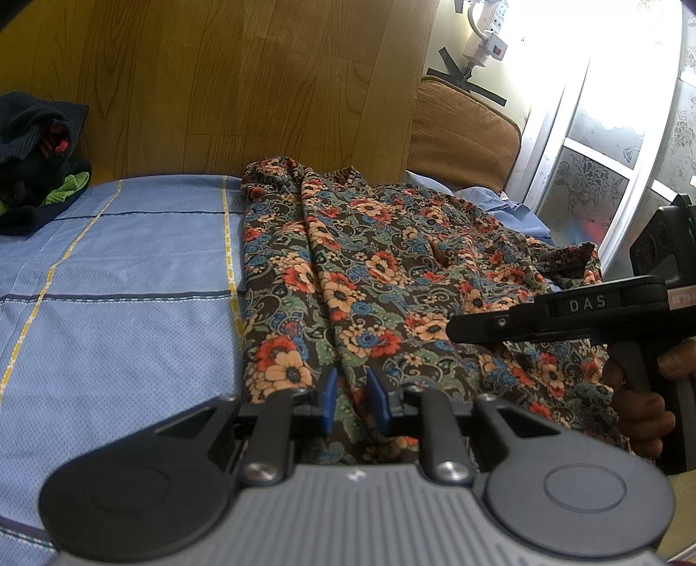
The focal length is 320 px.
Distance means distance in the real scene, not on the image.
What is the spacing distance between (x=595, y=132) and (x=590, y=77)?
0.146 metres

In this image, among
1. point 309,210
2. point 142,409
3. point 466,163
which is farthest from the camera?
point 466,163

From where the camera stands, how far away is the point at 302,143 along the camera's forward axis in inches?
17.79

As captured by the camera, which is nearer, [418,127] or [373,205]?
[373,205]

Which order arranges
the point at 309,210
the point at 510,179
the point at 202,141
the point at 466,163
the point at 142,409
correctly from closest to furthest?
the point at 142,409
the point at 309,210
the point at 202,141
the point at 466,163
the point at 510,179

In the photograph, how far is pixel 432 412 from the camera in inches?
3.26

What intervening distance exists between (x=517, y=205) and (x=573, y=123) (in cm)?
27.3

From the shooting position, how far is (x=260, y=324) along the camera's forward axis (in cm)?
17.4

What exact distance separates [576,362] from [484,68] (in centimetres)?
57.7

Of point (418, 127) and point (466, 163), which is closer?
point (418, 127)

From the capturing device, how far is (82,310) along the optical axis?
0.519 feet

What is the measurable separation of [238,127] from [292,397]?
1.399 ft

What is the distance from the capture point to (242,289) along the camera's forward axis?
22.8 centimetres

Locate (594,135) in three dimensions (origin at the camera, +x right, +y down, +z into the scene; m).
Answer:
(0.540, -0.353, 0.513)

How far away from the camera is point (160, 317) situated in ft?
0.588

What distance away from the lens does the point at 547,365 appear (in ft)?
0.707

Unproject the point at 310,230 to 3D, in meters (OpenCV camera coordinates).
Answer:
(-0.035, -0.051, 0.258)

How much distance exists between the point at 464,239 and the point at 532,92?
52.6 centimetres

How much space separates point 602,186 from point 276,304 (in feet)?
2.367

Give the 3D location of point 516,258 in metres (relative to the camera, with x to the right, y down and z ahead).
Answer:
(0.191, -0.040, 0.348)

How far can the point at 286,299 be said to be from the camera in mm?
187

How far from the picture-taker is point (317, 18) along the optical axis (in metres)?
0.334

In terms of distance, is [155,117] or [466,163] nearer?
[155,117]
